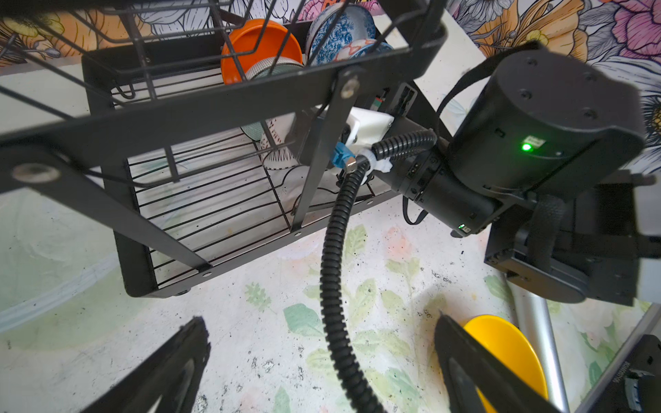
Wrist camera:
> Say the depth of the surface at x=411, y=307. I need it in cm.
30.8 centimetres
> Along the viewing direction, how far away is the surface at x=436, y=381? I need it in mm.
282 millimetres
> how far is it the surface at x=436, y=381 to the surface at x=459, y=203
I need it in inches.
9.1 inches
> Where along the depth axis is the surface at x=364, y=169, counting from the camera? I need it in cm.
13.6 centimetres
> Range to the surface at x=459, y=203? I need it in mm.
178 millimetres
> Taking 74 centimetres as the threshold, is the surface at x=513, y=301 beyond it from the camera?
no
